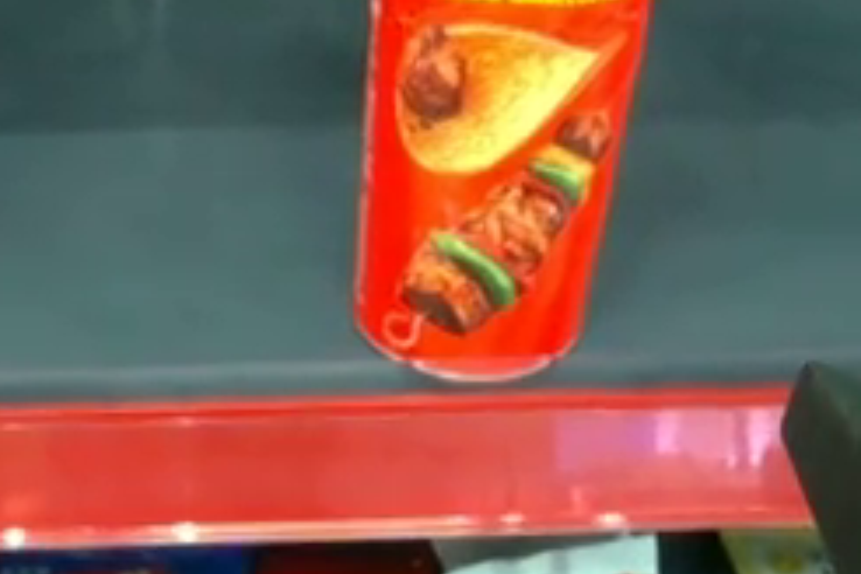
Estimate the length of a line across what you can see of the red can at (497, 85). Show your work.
Real size: about 6.1 cm
Endpoints: (367, 76), (633, 95)
Apparent size = sqrt((633 - 367)^2 + (95 - 76)^2) = 267 px
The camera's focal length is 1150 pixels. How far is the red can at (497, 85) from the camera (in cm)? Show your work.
Distance = focal length * real size / apparent size = 1150 * 6.1 / 267 = 26.3 cm
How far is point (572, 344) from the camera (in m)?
0.314
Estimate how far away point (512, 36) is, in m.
0.242
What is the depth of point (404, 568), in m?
0.734
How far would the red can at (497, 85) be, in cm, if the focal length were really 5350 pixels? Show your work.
Distance = focal length * real size / apparent size = 5350 * 6.1 / 267 = 122.2 cm
